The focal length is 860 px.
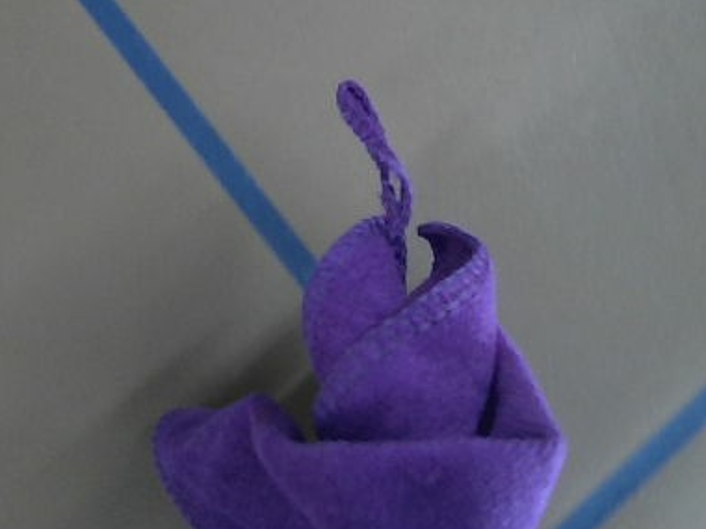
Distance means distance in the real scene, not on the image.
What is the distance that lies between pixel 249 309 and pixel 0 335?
3.21 inches

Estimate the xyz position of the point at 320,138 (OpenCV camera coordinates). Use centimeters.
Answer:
(-1.2, -4.5, 30.3)

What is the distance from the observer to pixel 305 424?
0.970ft

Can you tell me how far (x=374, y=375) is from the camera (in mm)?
197

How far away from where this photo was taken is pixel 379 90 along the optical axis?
0.307 meters

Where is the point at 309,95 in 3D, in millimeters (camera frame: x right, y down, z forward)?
(-16, -60, 304)

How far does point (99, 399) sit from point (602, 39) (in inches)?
8.75

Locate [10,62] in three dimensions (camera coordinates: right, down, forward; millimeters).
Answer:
(-117, -69, 290)

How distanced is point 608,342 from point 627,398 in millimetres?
21

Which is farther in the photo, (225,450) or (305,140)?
(305,140)

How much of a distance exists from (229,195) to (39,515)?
0.120 meters

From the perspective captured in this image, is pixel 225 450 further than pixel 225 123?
No

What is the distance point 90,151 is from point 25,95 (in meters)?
0.029

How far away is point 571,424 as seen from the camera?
1.013 feet

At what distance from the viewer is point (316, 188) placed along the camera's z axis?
302 mm

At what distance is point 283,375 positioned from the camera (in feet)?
0.971

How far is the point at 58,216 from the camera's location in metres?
0.289

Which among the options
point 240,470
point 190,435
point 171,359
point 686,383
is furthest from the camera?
point 686,383

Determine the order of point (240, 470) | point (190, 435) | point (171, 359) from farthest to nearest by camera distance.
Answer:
1. point (171, 359)
2. point (190, 435)
3. point (240, 470)

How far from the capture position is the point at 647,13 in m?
0.322

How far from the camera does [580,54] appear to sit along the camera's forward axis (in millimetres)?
318

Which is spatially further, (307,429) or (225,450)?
(307,429)

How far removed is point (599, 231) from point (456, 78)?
0.077 m
